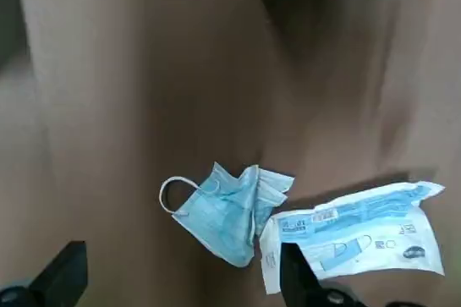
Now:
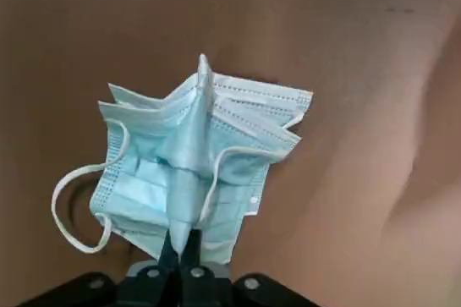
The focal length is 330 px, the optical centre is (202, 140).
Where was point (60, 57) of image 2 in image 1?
[195, 155]
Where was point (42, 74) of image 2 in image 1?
[188, 163]
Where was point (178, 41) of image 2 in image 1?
[247, 138]
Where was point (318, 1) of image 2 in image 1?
[310, 107]
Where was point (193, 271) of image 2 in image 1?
on the gripper
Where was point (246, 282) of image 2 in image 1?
on the gripper
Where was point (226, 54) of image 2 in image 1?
[269, 139]
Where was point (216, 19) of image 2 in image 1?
[262, 125]
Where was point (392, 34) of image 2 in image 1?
[351, 113]
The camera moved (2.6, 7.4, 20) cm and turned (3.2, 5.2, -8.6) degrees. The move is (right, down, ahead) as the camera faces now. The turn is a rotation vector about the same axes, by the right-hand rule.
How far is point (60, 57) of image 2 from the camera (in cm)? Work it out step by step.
In image 1: (195, 155)
Lens distortion: small
Without the rotation = (195, 155) rotated by (-3.2, -5.2, 8.6) degrees = (161, 170)
Shift in y = 170 - 57 = 113 px
Pixels from centre = 170 - 140 = 30 px
Depth = (focal length * move down - pixels from centre * move ahead) / shift = (330 * 7.4 - 30 * 20) / 113 = (2442 - 600) / 113 = 1842 / 113 = 16.3 cm
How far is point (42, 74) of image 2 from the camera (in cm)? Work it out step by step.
In image 1: (188, 163)
Lens distortion: small
Without the rotation = (188, 163) rotated by (-3.2, -5.2, 8.6) degrees = (153, 177)
Shift in x = 153 - 42 = 111 px
Pixels from centre = 153 - 202 = -49 px
Depth = (focal length * move right - pixels from centre * move ahead) / shift = (330 * 2.6 - (-49) * 20) / 111 = (858 - (-980)) / 111 = 1838 / 111 = 16.6 cm
